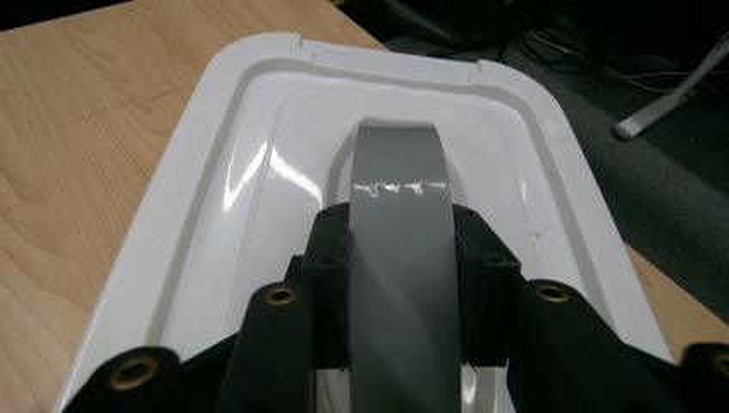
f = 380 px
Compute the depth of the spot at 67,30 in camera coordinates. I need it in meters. Close to 0.371 m.
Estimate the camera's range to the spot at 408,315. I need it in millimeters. 85 mm from the camera.
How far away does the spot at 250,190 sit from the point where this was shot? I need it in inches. Its depth is about 7.7 in.
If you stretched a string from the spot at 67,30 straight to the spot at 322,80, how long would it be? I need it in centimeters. Estimated: 31.1 cm.
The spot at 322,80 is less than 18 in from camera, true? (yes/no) Yes
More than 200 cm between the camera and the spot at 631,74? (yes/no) No
